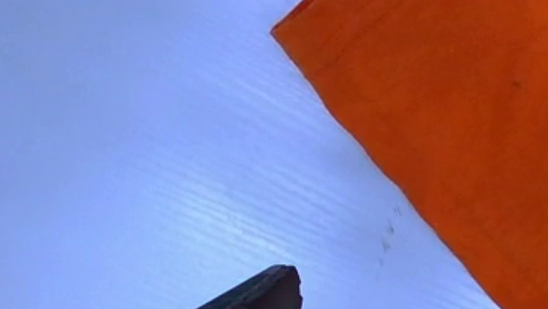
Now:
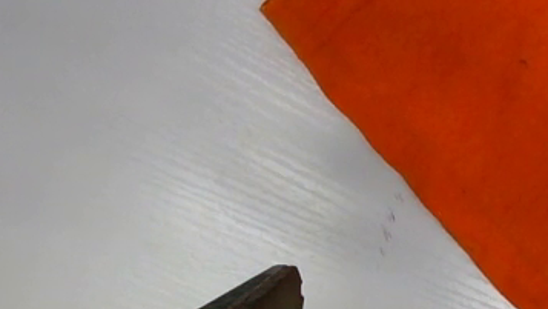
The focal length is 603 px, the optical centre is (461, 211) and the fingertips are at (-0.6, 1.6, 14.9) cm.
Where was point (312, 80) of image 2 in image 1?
[318, 100]
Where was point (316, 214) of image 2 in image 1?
[320, 226]
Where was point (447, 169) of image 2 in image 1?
[444, 184]
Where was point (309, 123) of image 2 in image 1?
[314, 140]
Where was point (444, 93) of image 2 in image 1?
[441, 112]
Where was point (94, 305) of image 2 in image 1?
out of view
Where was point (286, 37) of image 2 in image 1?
[294, 59]
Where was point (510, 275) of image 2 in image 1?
[502, 285]
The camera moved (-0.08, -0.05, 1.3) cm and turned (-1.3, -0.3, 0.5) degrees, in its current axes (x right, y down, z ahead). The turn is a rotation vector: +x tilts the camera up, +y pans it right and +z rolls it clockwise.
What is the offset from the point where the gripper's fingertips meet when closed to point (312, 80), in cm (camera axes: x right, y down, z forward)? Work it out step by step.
Same point in image 1: (318, 100)
Lens distortion: small
Corrected for the turn = (318, 100) rotated by (1.3, 0.3, -0.5) degrees = (320, 87)
Disparity in x = 320 - 312 = 8 px, too small to triangulate
Depth by eye ~ 21.0 cm
Right of the camera = (x - centre x) * depth / focal length = (312 - 461) * 21.0 / 603 = -5.2 cm
Down from the camera = (y - centre y) * depth / focal length = (80 - 211) * 21.0 / 603 = -4.6 cm
From the fingertips = (right, down, depth) - fingertips = (-5.2, -4.6, 21.0) - (-0.6, 1.6, 14.9) = (-4.6, -6.2, 6.1) cm
Between the fingers? no
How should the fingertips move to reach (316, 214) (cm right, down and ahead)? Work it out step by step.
Same point in image 1: (320, 226)
Lens distortion: small
Corrected for the turn = (320, 226) rotated by (1.3, 0.3, -0.5) degrees = (323, 214)
Disparity in x = 323 - 316 = 7 px, too small to triangulate
Depth by eye ~ 22.6 cm
Right of the camera = (x - centre x) * depth / focal length = (316 - 461) * 22.6 / 603 = -5.4 cm
Down from the camera = (y - centre y) * depth / focal length = (214 - 211) * 22.6 / 603 = 0.1 cm
From the fingertips = (right, down, depth) - fingertips = (-5.4, 0.1, 22.6) - (-0.6, 1.6, 14.9) = (-4.8, -1.5, 7.7) cm
Between the fingers? no
